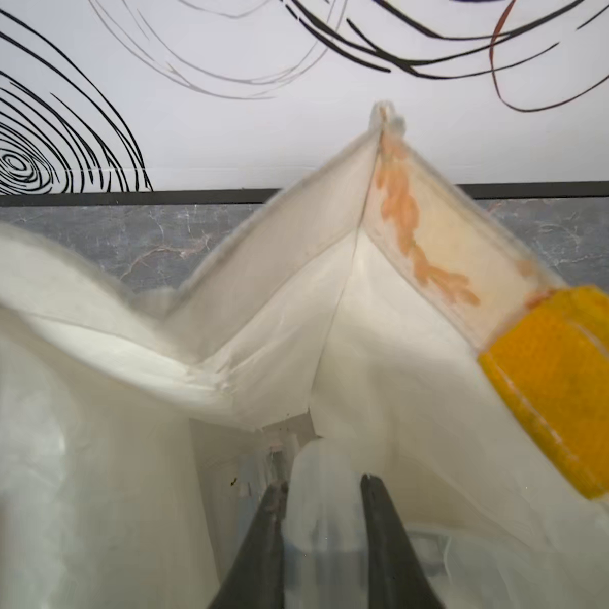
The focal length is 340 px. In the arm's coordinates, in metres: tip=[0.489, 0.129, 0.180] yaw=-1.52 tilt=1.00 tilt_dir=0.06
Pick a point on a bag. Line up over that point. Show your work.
Bag: pixel (59, 407)
Where the gripper would land: (327, 497)
Gap right in the picture ≈ -0.068 m
Gap up in the picture ≈ 0.018 m
Picture right, in the arm's axes = (cos(yaw), sin(yaw)) = (cos(-1.52), sin(-1.52)) = (0.051, -0.999)
Picture up, in the arm's axes = (-sin(yaw), cos(yaw)) = (0.999, 0.051)
Move = gap right * picture right + gap up * picture up = -0.068 * (0.051, -0.999) + 0.018 * (0.999, 0.051) = (0.015, 0.069) m
Goal = tip + move = (0.489, 0.129) + (0.015, 0.069) = (0.504, 0.198) m
Distance to move = sqrt(0.015^2 + 0.069^2) = 0.071 m
Lined up before the move (within 0.02 m)? 0.071 >= 0.02, so no
